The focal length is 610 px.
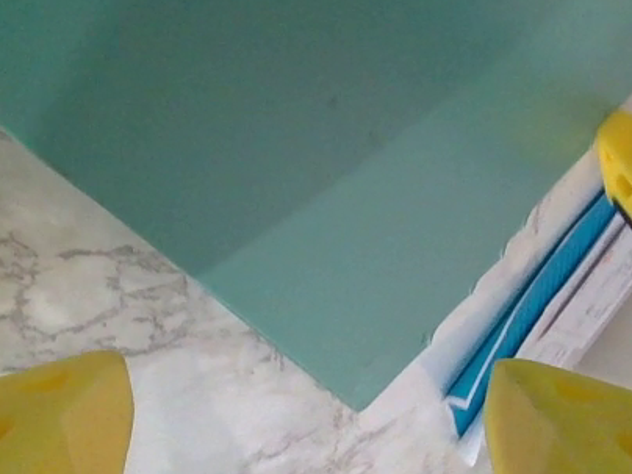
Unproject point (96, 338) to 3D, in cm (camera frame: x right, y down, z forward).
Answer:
(-4.1, 1.9, 11.6)

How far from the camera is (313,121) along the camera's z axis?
0.404ft

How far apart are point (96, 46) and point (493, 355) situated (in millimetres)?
300

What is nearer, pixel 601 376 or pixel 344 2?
pixel 344 2

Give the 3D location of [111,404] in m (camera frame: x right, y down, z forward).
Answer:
(-0.029, 0.023, 0.087)

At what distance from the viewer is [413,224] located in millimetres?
185

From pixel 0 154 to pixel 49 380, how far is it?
31 millimetres

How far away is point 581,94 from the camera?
22.7cm

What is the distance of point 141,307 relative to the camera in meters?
0.121

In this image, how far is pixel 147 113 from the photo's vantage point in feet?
0.306

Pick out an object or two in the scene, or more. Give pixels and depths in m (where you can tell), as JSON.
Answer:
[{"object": "files", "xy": [612, 294]}, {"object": "blue strip", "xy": [542, 294], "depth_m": 0.355}]

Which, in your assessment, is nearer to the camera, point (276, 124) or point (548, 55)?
point (276, 124)

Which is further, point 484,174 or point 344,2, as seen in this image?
point 484,174

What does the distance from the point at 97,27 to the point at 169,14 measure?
11 mm

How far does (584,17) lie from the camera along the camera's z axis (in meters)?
0.191

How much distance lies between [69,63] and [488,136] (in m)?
0.139

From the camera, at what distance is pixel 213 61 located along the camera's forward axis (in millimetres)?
97

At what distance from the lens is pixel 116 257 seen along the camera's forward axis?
0.354ft
